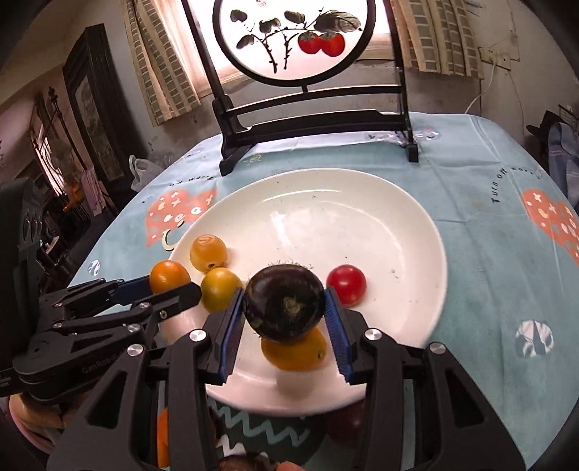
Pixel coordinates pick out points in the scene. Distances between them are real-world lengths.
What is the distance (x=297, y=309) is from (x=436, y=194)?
23.3cm

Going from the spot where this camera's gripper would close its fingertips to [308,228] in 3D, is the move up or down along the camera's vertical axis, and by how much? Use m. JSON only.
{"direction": "up", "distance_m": 0.045}

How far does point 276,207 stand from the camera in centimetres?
27.3

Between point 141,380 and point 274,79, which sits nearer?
point 141,380

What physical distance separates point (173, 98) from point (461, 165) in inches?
48.39

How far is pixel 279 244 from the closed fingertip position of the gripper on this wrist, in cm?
10.6

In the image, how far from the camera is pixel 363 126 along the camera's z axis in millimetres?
345

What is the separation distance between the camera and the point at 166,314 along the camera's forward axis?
11.7cm

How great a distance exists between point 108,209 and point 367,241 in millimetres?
2114

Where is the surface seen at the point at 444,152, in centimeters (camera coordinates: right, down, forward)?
(26.1, -13.9, 28.1)

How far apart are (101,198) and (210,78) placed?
175.7 cm

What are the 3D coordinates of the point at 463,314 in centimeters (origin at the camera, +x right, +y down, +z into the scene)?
(13.9, 6.1, 12.6)

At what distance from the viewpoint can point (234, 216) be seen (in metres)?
0.268

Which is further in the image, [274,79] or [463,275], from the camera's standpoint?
[274,79]

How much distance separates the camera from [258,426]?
0.375 feet

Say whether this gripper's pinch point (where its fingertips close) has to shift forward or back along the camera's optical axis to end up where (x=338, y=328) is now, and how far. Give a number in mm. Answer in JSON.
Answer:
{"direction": "back", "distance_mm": 46}

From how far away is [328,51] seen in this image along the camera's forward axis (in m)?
0.260

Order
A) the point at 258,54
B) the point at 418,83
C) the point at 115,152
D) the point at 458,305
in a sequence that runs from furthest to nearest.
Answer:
the point at 115,152
the point at 418,83
the point at 258,54
the point at 458,305

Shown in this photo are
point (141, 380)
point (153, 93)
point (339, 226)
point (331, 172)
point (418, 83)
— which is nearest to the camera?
point (141, 380)

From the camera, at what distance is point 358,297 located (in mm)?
148

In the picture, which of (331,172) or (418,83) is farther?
(418,83)

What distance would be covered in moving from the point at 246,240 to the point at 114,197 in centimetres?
190.1

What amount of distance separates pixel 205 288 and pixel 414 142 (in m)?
0.353

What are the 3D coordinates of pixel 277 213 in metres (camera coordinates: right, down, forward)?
(-0.011, -0.027, 0.266)

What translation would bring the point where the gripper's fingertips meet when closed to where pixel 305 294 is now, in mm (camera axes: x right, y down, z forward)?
(8, -8, -22)

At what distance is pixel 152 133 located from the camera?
121.1 centimetres

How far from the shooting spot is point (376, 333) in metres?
0.074
